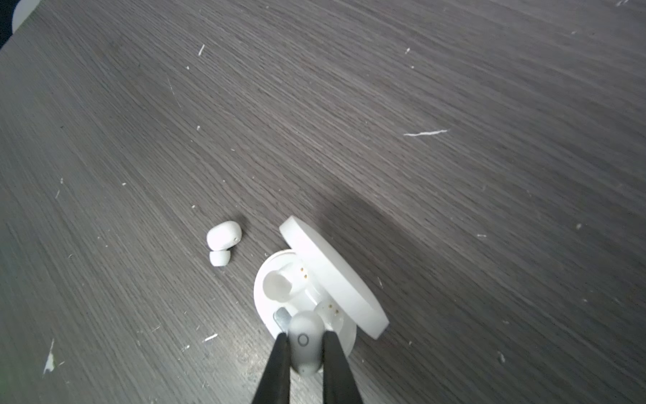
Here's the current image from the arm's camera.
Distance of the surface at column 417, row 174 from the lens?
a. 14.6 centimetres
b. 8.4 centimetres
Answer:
a
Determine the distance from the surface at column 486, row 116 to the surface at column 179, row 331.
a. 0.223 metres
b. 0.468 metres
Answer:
a
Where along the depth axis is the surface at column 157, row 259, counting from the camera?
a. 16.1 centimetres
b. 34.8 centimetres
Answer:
a
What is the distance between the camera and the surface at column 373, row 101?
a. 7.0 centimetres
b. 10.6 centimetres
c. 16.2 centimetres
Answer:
c
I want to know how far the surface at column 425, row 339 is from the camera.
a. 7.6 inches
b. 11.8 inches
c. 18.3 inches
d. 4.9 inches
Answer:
d
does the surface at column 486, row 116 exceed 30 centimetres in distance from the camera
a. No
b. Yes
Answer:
a
